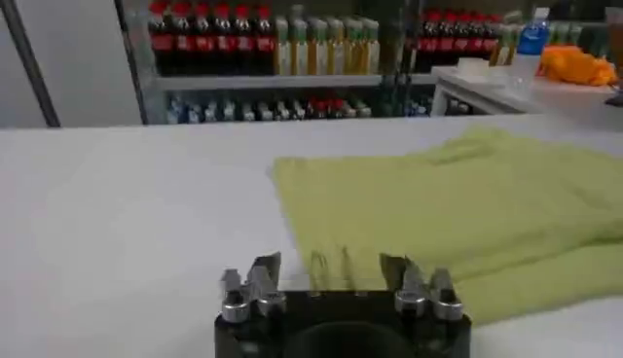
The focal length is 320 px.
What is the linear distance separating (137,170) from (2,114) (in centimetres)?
186.1

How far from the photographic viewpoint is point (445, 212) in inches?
13.95

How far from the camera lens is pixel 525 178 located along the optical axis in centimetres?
43.1

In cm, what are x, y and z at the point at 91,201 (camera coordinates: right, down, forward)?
(-24.8, 2.1, 35.7)

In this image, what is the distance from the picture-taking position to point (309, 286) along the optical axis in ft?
0.85

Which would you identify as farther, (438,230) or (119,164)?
(119,164)

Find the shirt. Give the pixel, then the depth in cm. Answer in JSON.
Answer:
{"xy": [458, 208], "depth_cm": 36.3}

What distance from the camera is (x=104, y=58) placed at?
1611mm

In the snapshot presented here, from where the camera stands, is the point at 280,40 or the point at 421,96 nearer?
the point at 280,40

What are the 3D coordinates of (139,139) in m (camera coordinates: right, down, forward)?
(-0.280, -0.071, 0.517)

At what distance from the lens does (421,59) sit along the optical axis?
136.8 cm

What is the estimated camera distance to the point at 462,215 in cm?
35.1

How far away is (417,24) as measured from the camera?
3.820 ft

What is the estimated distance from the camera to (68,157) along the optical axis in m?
0.45

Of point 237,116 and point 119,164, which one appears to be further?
point 237,116

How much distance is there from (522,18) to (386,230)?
1917 mm

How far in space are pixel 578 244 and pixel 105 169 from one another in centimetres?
55.6

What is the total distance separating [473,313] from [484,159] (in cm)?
30.8
